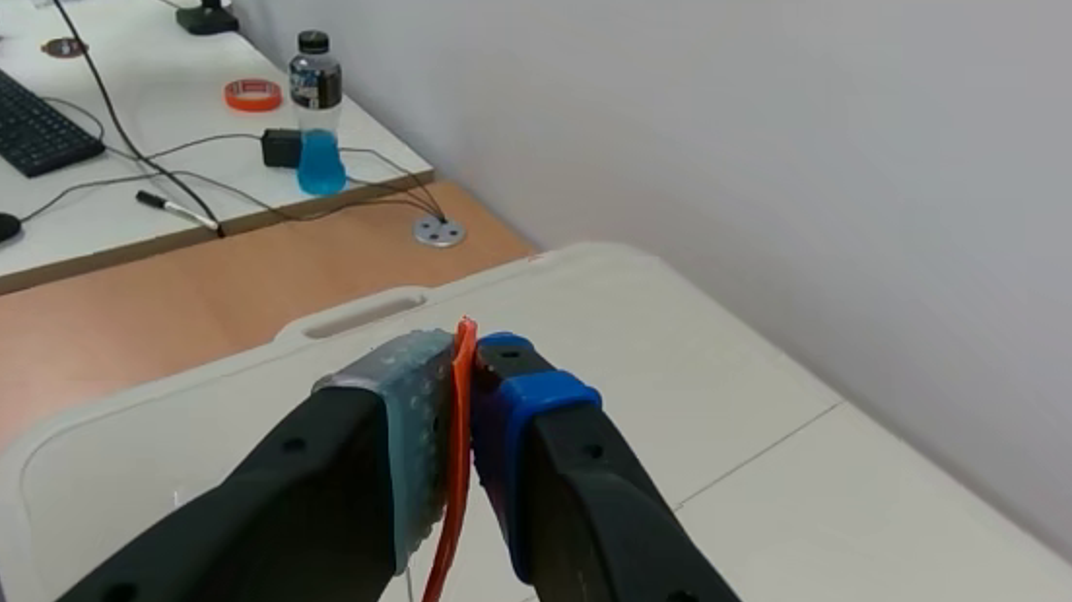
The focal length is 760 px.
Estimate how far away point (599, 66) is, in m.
0.86
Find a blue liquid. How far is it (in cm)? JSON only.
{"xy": [323, 175], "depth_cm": 109.2}
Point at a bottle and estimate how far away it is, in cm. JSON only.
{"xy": [315, 68], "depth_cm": 98.1}
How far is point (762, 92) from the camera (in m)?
0.70
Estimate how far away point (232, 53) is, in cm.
141.8
